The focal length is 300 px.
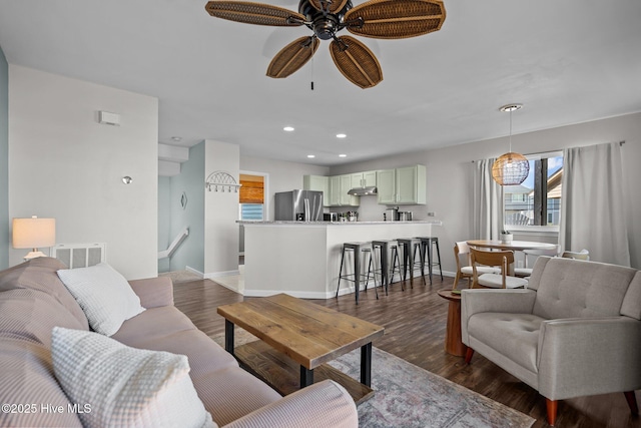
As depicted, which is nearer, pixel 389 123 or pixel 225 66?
pixel 225 66

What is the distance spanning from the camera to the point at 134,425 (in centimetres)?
61

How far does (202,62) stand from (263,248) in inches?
101

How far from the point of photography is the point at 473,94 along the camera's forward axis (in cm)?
340

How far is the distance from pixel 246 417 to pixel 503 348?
1832 millimetres

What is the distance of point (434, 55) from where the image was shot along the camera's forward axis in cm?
257

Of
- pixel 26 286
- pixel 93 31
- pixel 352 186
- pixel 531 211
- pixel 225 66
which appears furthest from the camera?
pixel 352 186

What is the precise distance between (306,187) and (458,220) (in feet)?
12.3

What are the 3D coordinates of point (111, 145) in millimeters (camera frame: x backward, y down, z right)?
(-3309, -746, -2287)

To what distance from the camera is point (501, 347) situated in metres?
1.99

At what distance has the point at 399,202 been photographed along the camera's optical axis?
258 inches

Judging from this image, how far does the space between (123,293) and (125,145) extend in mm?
2080

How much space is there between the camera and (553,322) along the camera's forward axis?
174 cm

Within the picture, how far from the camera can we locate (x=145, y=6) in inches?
78.3

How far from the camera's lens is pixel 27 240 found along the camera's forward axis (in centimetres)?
241

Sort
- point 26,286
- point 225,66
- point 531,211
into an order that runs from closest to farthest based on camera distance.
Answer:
point 26,286 < point 225,66 < point 531,211

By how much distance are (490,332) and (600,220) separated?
3456 mm

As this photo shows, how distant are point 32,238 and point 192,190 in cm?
364

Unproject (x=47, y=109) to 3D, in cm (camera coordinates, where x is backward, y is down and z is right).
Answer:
(-296, -102, -268)

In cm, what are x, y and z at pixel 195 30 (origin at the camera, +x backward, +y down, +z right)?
(-225, -137, -93)

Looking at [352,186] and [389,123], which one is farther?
[352,186]

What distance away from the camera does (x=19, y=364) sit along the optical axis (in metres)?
0.71

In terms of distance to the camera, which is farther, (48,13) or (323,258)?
(323,258)
